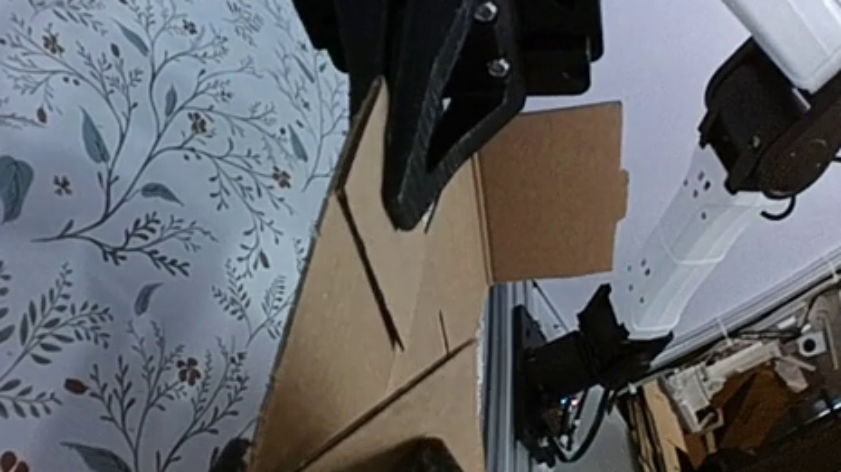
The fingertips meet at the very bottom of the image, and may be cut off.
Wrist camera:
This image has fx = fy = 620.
Report the distance the box at x=373, y=375 lies ahead of the fingertips along the gripper's heading. [inches] -> 1.2 inches
Left/right offset of the box at x=373, y=375 with respect to the end effector (inches)? -> right 0.3 inches
